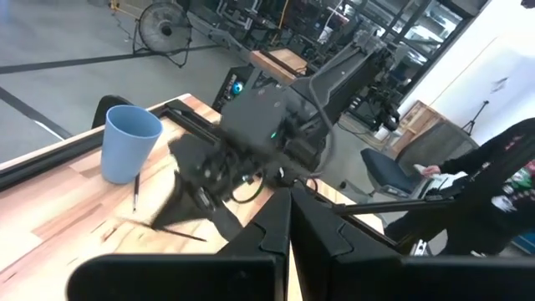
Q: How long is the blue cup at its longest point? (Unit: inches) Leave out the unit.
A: 5.3
